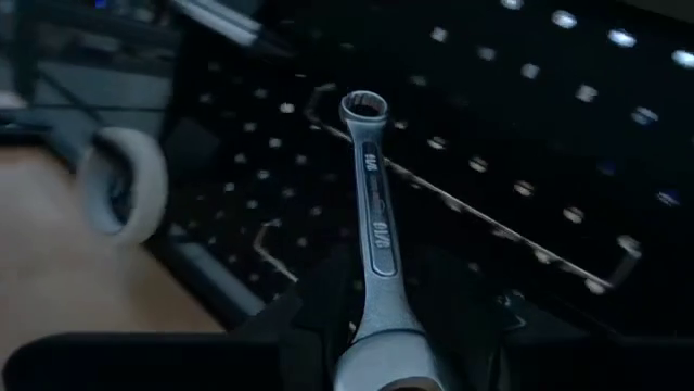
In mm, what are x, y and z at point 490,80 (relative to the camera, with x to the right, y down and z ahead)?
(92, -76, 230)

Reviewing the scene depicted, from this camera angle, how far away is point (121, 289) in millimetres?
340

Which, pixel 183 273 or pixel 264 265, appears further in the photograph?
pixel 183 273

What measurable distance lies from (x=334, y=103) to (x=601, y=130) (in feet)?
0.591

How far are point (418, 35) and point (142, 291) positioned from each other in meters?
0.342

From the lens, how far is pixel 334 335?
2.99 inches

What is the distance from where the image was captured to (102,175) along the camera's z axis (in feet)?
1.056

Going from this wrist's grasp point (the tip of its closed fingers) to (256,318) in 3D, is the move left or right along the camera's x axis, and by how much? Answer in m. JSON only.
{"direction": "left", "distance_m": 0.028}

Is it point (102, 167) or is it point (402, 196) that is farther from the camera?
point (102, 167)

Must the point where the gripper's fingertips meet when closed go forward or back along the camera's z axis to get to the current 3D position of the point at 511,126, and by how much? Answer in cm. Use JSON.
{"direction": "forward", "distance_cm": 11.7}

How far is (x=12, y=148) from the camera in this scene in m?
0.462

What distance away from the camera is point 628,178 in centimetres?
20.2

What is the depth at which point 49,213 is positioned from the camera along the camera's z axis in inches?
15.29

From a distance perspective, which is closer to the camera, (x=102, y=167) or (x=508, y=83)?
(x=508, y=83)

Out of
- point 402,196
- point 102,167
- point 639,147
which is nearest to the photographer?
point 639,147

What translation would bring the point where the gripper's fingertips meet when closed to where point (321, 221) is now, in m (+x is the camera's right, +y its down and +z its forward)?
(-0.035, 0.001, 0.190)

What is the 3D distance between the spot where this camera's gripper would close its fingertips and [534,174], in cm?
15.8

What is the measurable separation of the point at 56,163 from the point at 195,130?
0.898ft

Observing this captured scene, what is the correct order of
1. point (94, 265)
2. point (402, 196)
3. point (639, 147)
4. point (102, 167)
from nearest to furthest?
1. point (639, 147)
2. point (402, 196)
3. point (102, 167)
4. point (94, 265)

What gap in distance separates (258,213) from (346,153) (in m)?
0.108

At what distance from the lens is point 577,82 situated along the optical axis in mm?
209

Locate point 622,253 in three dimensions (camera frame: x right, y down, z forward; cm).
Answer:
(16.0, 3.3, 20.5)

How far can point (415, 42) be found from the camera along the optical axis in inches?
9.76

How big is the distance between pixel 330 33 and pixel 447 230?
0.176m

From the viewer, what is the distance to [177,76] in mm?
358

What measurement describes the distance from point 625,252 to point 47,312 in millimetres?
429

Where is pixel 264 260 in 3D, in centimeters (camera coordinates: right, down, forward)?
(-8.2, 5.9, 33.4)
